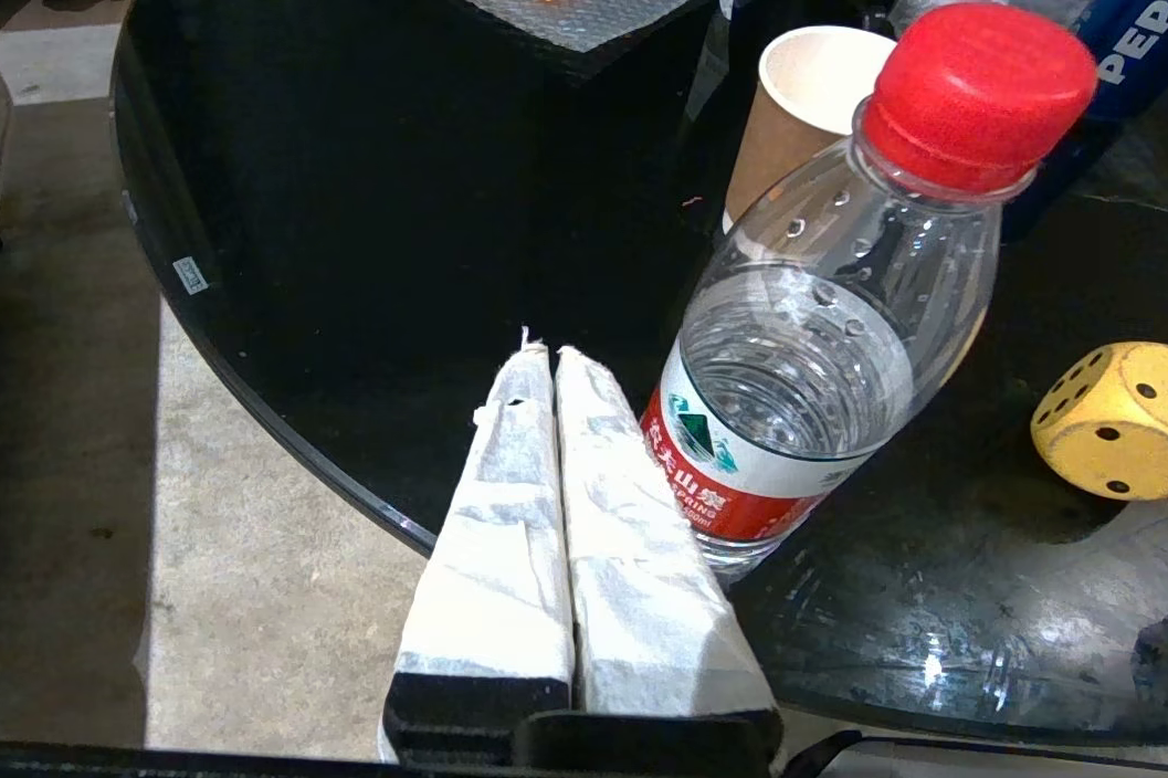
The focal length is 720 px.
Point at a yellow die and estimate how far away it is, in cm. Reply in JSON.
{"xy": [1113, 412], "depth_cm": 28.1}
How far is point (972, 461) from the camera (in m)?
0.319
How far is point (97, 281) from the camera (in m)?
0.914
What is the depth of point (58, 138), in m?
1.054
